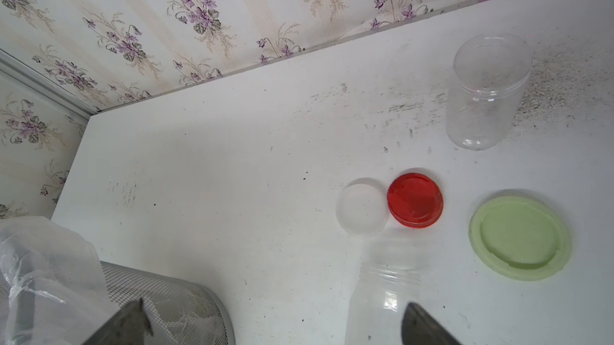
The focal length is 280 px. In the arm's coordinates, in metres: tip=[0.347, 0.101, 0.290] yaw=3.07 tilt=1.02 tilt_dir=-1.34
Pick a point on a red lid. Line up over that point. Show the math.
Red lid: pixel (414, 192)
Spot straight below the gripper: (377, 320)
Offset right in the image ≈ 0.067 m
Offset up in the image ≈ 0.132 m
Image right, in the arm's axes = (cos(yaw), sin(yaw)) = (cos(3.07), sin(3.07)) = (-0.997, 0.072)
Image up, in the arm's axes = (-sin(yaw), cos(yaw)) = (-0.072, -0.997)
Move = offset right × image right + offset up × image up = 0.067 × (-0.997, 0.072) + 0.132 × (-0.072, -0.997) = (-0.076, -0.127) m
New position = tip + move = (0.347, 0.101) + (-0.076, -0.127) = (0.271, -0.026) m
Length of the move = √((-0.076)² + (-0.127)²) = 0.148 m
Lined up to begin with (within 0.02 m)? 0.148 ≥ 0.02, so no
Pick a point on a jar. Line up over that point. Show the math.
Jar: pixel (494, 58)
Spot straight below the gripper: (377, 320)
Offset right in the image ≈ 0.155 m
Offset up in the image ≈ 0.208 m
Image right, in the arm's axes = (cos(yaw), sin(yaw)) = (cos(3.07), sin(3.07)) = (-0.997, 0.072)
Image up, in the arm's axes = (-sin(yaw), cos(yaw)) = (-0.072, -0.997)
Move = offset right × image right + offset up × image up = 0.155 × (-0.997, 0.072) + 0.208 × (-0.072, -0.997) = (-0.170, -0.196) m
New position = tip + move = (0.347, 0.101) + (-0.170, -0.196) = (0.177, -0.095) m
Length of the move = √((-0.170)² + (-0.196)²) = 0.259 m
Lined up to begin with (within 0.02 m)? 0.259 ≥ 0.02, so no
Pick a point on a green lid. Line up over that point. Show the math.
Green lid: pixel (521, 243)
Spot straight below the gripper: (377, 320)
Offset right in the image ≈ 0.155 m
Offset up in the image ≈ 0.067 m
Image right, in the arm's axes = (cos(yaw), sin(yaw)) = (cos(3.07), sin(3.07)) = (-0.997, 0.072)
Image up, in the arm's axes = (-sin(yaw), cos(yaw)) = (-0.072, -0.997)
Move = offset right × image right + offset up × image up = 0.155 × (-0.997, 0.072) + 0.067 × (-0.072, -0.997) = (-0.159, -0.056) m
New position = tip + move = (0.347, 0.101) + (-0.159, -0.056) = (0.188, 0.045) m
Length of the move = √((-0.159)² + (-0.056)²) = 0.169 m
Lined up to begin with (within 0.02 m)? 0.169 ≥ 0.02, so no
